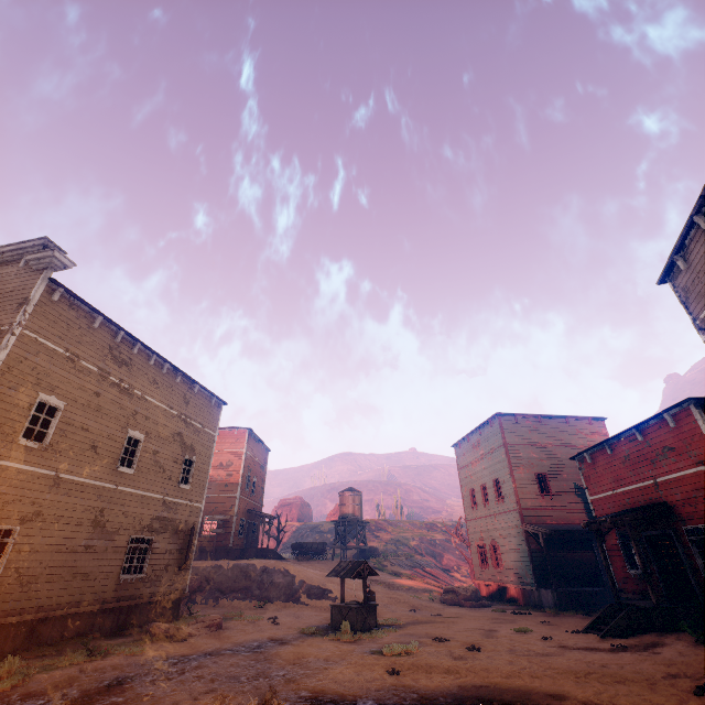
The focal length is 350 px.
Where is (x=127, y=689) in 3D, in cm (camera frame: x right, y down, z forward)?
(-498, 744, 779)

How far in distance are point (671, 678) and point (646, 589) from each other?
8550 millimetres

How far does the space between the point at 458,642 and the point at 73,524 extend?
13693 millimetres

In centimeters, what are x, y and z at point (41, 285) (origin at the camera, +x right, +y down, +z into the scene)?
(-1090, -233, 1234)

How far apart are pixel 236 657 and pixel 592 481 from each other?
17421 mm

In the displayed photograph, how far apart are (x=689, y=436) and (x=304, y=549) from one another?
31194 millimetres

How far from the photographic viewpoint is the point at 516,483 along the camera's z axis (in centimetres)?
2236

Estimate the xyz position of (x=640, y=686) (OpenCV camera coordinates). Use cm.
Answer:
(606, 704, 742)

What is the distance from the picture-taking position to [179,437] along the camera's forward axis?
720 inches

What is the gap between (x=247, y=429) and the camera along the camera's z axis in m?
34.4

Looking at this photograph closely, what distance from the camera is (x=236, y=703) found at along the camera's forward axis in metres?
6.77

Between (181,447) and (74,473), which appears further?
(181,447)

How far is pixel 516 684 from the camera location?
25.0 ft

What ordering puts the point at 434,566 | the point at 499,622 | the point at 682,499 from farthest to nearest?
the point at 434,566, the point at 499,622, the point at 682,499

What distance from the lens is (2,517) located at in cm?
1049

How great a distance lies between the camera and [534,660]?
9375mm

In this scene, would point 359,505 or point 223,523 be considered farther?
point 359,505

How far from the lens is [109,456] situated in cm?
1422

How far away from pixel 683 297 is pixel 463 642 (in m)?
13.6

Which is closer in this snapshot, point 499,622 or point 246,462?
point 499,622

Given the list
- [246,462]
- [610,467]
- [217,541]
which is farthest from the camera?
[246,462]

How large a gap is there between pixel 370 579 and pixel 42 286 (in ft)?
87.8

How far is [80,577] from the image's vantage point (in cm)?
1255
